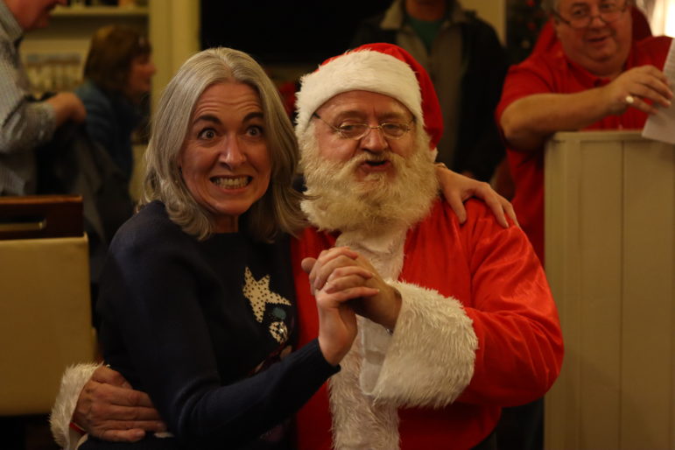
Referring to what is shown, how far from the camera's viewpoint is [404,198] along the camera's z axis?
194 centimetres

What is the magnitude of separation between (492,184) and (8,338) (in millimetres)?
2017

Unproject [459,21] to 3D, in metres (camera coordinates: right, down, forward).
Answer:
(0.47, -0.78, 3.56)

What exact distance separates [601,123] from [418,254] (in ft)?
3.45

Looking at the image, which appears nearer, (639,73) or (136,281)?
(136,281)

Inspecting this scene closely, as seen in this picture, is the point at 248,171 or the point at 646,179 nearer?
the point at 248,171

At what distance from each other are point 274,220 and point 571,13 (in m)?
1.36

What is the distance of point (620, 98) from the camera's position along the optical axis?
2475 mm

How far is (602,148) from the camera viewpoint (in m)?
2.46

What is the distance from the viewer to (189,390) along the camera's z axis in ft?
5.10

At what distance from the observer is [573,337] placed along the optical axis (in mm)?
2475

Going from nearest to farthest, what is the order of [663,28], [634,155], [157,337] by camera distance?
1. [157,337]
2. [634,155]
3. [663,28]

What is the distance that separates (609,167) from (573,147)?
0.35ft

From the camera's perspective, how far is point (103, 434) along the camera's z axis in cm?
173

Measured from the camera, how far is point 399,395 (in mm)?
1721

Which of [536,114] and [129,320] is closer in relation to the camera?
[129,320]

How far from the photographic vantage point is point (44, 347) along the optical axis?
83.7 inches

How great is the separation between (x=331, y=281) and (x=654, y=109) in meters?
1.26

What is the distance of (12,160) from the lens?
110 inches

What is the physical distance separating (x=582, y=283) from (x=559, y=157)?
34 cm

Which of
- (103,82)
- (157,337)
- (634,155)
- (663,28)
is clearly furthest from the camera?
(103,82)

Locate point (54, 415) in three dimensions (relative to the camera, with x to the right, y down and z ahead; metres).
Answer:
(-0.56, 0.38, 1.83)

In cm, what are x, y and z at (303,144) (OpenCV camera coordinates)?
(-8, -18, 207)
